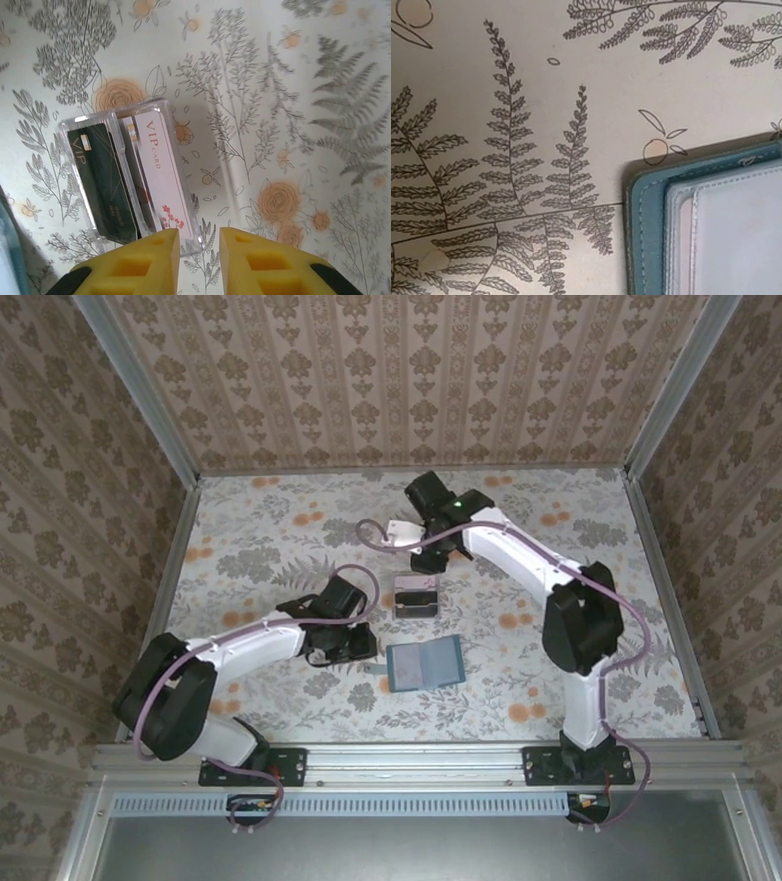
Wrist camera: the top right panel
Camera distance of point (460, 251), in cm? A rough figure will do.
11cm or so.
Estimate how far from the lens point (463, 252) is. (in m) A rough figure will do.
Maybe 0.11m.
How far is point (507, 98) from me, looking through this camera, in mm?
Roughly 106mm.
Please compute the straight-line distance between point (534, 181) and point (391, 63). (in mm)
Looks like 44mm.
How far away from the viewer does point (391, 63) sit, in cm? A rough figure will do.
9cm or so.
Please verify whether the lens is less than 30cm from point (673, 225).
Yes
